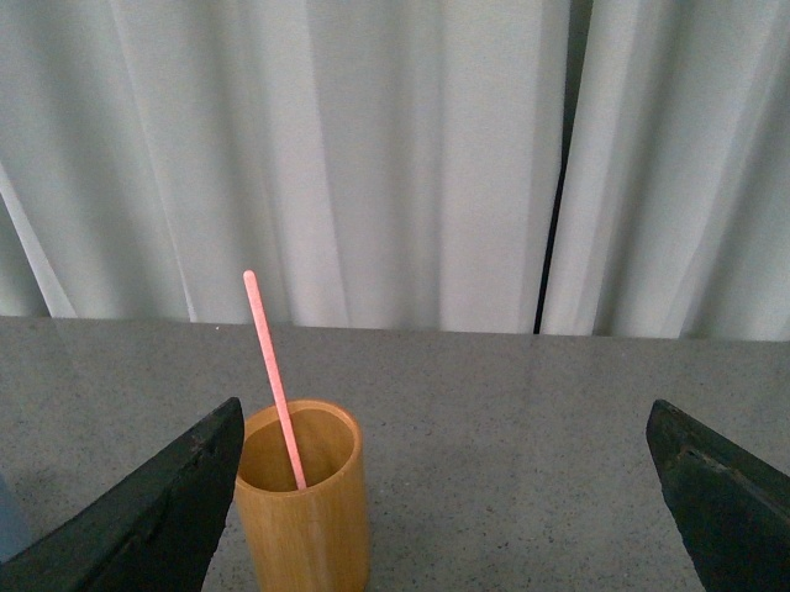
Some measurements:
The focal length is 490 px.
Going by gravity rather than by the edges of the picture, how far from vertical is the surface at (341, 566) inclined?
1 deg
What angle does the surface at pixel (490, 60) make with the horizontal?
88 deg
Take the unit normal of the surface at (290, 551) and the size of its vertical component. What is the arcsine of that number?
1 deg
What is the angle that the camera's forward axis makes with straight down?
61 deg
